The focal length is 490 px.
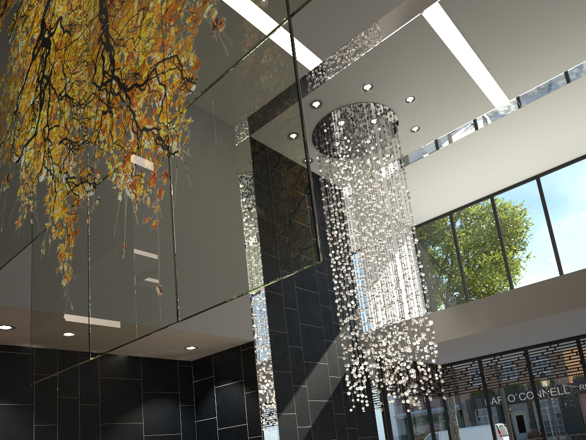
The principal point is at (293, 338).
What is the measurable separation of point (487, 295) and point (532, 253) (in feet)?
3.59

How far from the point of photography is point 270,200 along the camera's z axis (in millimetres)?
1042

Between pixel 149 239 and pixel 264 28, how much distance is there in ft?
1.93

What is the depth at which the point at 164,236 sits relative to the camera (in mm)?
1298

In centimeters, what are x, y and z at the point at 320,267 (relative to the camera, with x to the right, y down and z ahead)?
(44, -114, 787)

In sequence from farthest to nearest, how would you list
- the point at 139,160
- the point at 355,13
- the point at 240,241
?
the point at 355,13
the point at 139,160
the point at 240,241

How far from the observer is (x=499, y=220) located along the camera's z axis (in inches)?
381

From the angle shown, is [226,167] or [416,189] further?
[416,189]

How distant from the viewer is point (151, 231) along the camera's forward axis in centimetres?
134

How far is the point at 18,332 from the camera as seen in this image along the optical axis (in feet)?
16.2

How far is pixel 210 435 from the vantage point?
264 inches

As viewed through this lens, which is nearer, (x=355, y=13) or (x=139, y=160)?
(x=139, y=160)

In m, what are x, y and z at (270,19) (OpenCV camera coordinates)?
(-0.05, -0.71, 1.10)

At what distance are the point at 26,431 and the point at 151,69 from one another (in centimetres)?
486

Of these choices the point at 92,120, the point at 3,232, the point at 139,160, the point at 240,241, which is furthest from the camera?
the point at 3,232

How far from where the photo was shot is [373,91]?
664cm

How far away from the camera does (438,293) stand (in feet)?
34.0

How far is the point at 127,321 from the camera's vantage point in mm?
1379

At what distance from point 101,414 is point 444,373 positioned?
682 cm

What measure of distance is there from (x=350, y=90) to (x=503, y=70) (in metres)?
2.02

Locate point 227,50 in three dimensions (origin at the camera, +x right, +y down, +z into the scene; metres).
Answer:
(-0.16, -0.70, 1.20)

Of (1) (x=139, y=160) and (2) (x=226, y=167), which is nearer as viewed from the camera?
(2) (x=226, y=167)

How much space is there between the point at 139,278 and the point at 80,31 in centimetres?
112
